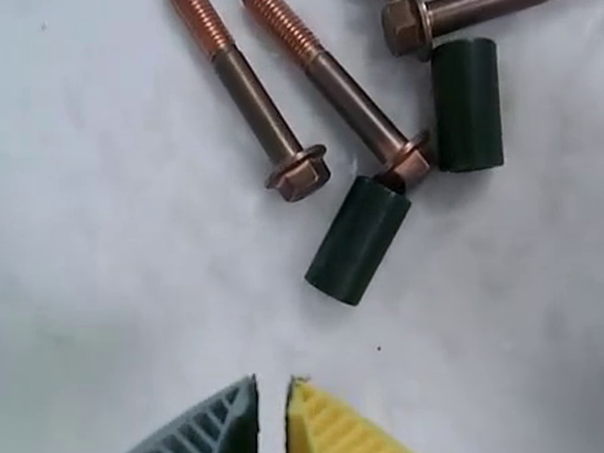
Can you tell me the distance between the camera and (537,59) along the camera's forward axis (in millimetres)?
186

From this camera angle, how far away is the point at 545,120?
0.186 m

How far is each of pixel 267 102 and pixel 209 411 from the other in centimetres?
10.3

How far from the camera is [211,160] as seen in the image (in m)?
0.201

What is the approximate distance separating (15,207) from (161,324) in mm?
63

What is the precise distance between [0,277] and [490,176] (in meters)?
0.165

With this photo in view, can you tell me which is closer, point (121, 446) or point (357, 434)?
point (357, 434)

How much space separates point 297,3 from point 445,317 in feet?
0.351

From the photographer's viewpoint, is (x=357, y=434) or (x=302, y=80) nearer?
(x=357, y=434)

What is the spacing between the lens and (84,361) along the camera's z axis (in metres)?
0.210

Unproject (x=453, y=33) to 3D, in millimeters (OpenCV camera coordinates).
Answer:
(45, -56, 187)

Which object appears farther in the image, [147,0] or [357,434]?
[147,0]

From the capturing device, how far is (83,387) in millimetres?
210

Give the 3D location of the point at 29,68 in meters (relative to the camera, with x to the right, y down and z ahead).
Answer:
(-0.090, -0.052, 0.208)

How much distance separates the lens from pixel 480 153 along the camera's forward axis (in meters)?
0.174

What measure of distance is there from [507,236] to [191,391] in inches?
4.46

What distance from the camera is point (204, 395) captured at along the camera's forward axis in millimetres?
205

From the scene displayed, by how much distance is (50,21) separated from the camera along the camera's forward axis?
8.13 inches

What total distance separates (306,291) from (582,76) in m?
0.104

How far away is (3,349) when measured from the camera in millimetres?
214

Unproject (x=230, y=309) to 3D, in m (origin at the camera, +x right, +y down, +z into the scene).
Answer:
(-0.023, 0.027, 0.202)
